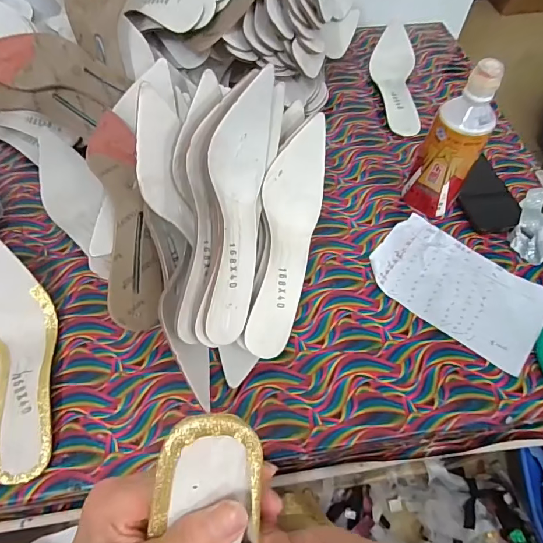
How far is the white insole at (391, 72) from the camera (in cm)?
69.2
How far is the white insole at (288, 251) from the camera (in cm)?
44.1
